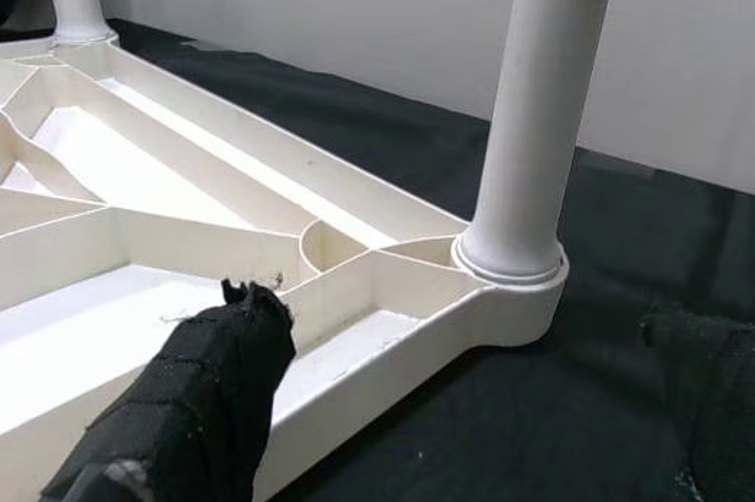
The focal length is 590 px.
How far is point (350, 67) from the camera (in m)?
0.655
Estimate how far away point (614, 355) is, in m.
0.289
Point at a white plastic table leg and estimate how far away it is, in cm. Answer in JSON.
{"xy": [510, 247], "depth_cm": 27.9}
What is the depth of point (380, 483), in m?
0.218
